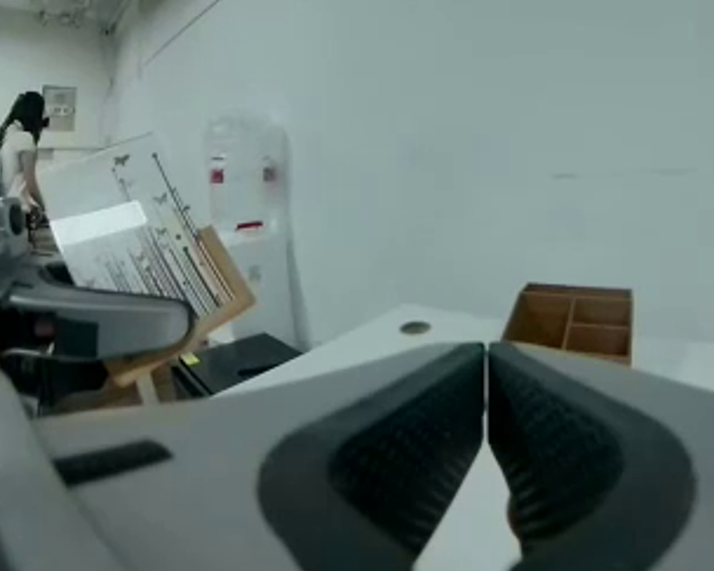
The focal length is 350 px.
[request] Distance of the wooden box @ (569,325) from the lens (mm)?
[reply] 486 mm.
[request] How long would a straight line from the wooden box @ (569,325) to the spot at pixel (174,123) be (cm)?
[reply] 282 cm.
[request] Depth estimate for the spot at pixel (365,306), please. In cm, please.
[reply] 134 cm.
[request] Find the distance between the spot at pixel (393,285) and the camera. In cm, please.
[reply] 121 cm.
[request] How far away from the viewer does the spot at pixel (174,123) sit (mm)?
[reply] 2433 mm.
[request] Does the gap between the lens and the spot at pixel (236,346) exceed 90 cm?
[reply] Yes.
